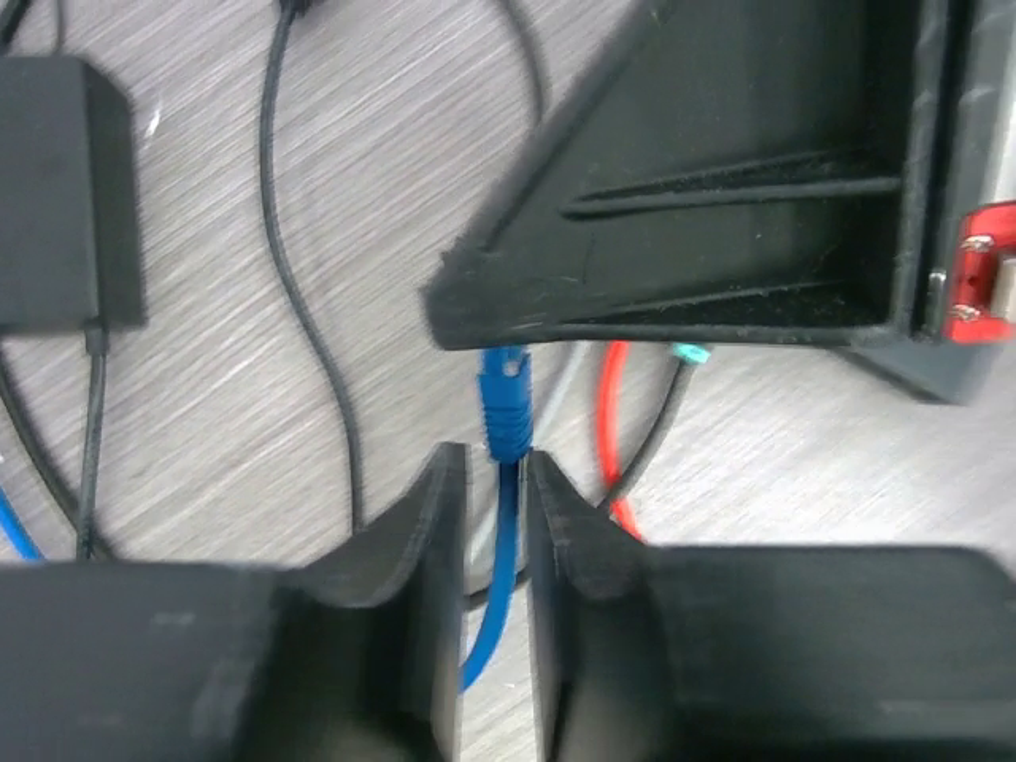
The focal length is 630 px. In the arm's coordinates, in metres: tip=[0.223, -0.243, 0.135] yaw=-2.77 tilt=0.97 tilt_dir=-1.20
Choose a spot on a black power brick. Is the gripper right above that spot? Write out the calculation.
Black power brick: pixel (69, 189)
Going straight down, the gripper lands at: (495, 460)
Offset right in the image ≈ -0.163 m
Offset up in the image ≈ 0.100 m
Image right, in the arm's axes = (cos(yaw), sin(yaw)) = (cos(-2.77), sin(-2.77)) = (-0.932, -0.363)
Image up, in the arm's axes = (-sin(yaw), cos(yaw)) = (0.363, -0.932)
Move = offset right · image right + offset up · image up = -0.163 · (-0.932, -0.363) + 0.100 · (0.363, -0.932) = (0.188, -0.034) m
Target = tip + move = (0.223, -0.243) + (0.188, -0.034) = (0.411, -0.277) m
Length of the move = √(0.188² + (-0.034)²) = 0.191 m
Lined up (within 0.02 m)? 0.191 ≥ 0.02, so no
